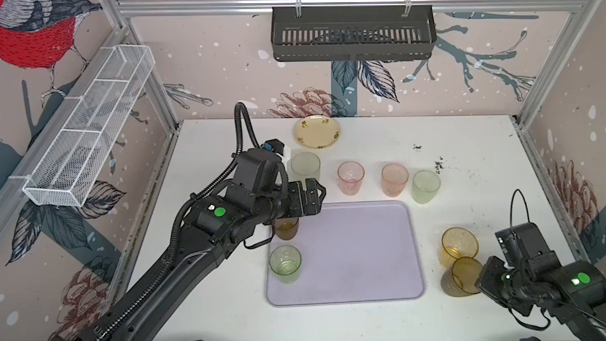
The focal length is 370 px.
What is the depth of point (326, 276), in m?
0.889
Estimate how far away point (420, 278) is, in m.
0.882
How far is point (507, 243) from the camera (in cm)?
60.7
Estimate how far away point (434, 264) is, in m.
0.909
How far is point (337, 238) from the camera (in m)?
0.953
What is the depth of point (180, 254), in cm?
47.6
